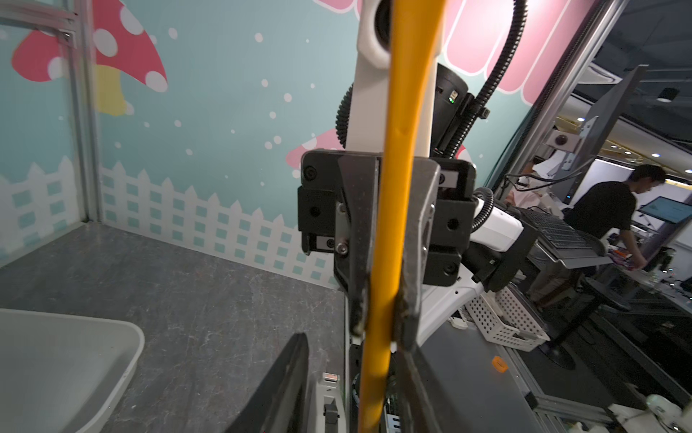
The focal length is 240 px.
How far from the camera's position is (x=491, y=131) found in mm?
603

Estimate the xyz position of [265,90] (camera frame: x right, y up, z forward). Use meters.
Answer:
(-0.196, 0.256, 0.556)

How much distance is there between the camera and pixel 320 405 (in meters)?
0.42

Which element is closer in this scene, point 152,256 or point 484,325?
point 152,256

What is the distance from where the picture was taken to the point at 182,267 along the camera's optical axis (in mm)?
607

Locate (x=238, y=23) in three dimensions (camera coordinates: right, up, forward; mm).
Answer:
(-236, 363, 505)

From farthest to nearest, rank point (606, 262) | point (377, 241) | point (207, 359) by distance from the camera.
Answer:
point (606, 262) > point (207, 359) > point (377, 241)

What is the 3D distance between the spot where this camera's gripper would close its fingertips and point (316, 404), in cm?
43.2

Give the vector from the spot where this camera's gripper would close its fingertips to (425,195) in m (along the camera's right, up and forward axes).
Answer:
(0.030, 0.056, 0.001)

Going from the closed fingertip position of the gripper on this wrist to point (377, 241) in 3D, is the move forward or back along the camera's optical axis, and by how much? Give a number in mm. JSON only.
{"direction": "back", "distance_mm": 33}

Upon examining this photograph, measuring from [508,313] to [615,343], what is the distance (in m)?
2.56

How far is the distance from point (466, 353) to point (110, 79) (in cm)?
110.7

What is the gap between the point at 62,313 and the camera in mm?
437

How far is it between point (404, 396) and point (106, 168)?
86.2 cm

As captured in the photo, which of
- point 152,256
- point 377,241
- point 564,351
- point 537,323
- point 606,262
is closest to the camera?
point 377,241

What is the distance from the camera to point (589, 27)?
508 millimetres

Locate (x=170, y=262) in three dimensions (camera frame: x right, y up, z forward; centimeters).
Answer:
(-45.3, -12.5, 60.7)

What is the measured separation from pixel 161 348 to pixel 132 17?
622 millimetres

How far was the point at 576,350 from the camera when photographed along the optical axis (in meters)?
2.24

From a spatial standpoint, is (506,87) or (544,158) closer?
(506,87)

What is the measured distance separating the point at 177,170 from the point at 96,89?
221 millimetres

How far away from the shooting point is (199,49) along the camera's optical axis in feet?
1.72

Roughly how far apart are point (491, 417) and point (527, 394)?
0.546 feet

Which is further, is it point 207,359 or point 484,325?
point 484,325

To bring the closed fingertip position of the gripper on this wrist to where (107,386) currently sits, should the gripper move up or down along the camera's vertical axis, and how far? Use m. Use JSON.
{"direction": "down", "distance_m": 0.207}

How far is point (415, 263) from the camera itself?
0.07m

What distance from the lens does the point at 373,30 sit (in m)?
0.10
